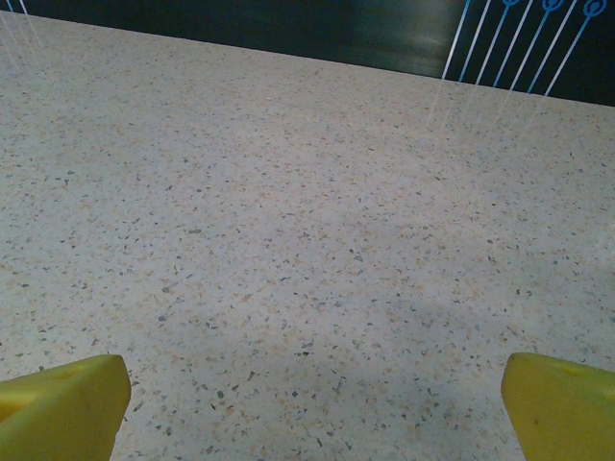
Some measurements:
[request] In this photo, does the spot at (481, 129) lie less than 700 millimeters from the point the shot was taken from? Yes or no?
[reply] yes
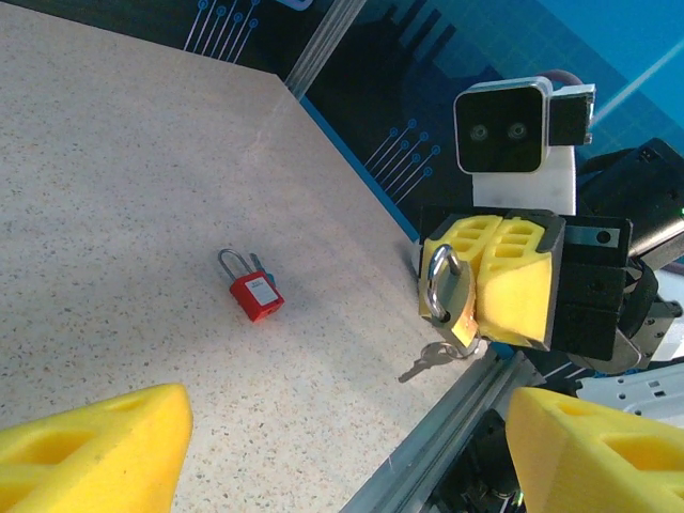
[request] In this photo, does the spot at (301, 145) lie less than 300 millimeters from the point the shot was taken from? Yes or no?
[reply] no
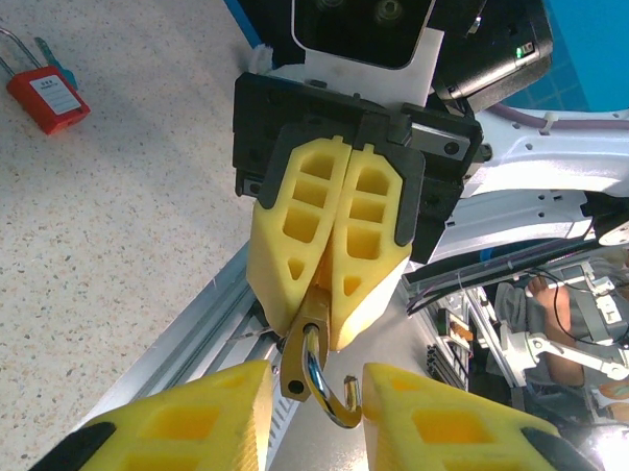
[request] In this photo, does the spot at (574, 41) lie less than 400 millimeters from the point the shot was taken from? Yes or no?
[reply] no
